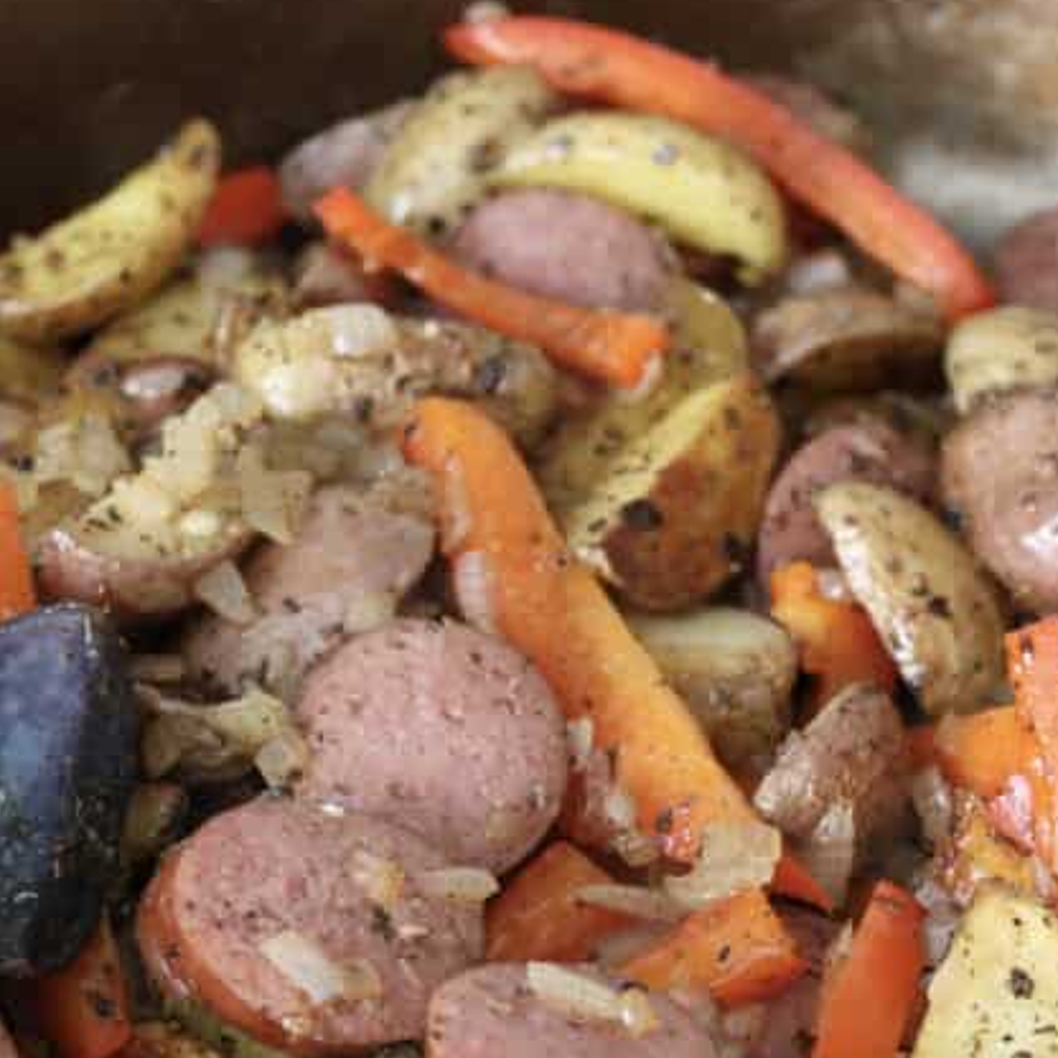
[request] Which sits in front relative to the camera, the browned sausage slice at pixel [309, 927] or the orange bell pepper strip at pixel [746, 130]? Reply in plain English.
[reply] Between the browned sausage slice at pixel [309, 927] and the orange bell pepper strip at pixel [746, 130], the one more in the foreground is the browned sausage slice.
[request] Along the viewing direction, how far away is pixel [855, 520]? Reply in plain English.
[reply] Pixel [855, 520] is at a depth of 53.9 cm.
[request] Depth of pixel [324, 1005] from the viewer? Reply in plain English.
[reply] The distance between the lens and pixel [324, 1005] is 48.8 cm.
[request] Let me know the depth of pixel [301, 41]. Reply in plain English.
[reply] From the lens, pixel [301, 41] is about 60.7 cm away.
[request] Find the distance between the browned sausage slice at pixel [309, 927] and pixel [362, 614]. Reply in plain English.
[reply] A string stretched from the browned sausage slice at pixel [309, 927] to pixel [362, 614] would measure 5.2 cm.
